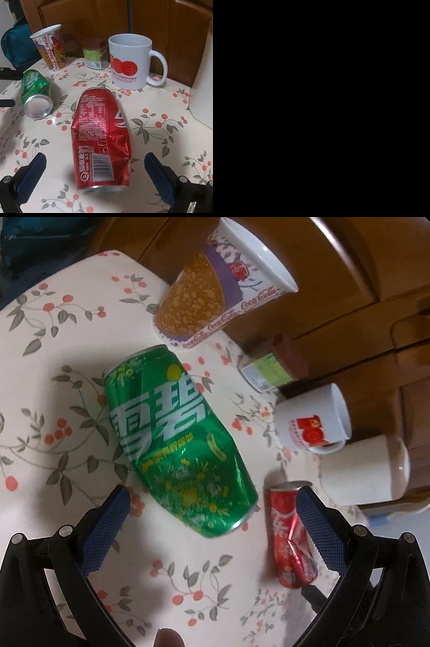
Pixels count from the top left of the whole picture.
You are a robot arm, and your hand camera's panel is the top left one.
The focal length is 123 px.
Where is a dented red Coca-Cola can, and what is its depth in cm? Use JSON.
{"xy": [100, 141], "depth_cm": 14.8}
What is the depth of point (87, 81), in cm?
28.6
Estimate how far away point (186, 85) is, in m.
0.243
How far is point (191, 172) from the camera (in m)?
0.137
